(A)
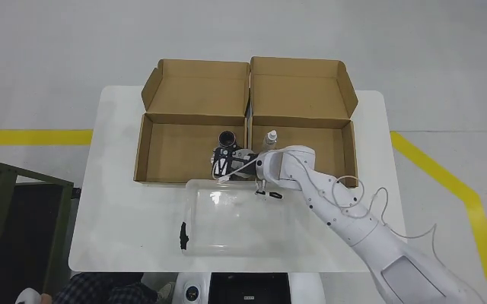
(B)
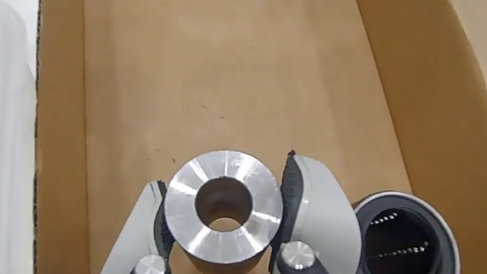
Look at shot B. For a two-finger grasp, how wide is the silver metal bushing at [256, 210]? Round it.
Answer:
4 centimeters.
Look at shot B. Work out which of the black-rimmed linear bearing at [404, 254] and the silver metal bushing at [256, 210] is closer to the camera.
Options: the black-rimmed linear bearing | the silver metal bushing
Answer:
the silver metal bushing
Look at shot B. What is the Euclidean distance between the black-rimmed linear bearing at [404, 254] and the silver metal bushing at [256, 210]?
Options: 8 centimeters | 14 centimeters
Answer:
8 centimeters
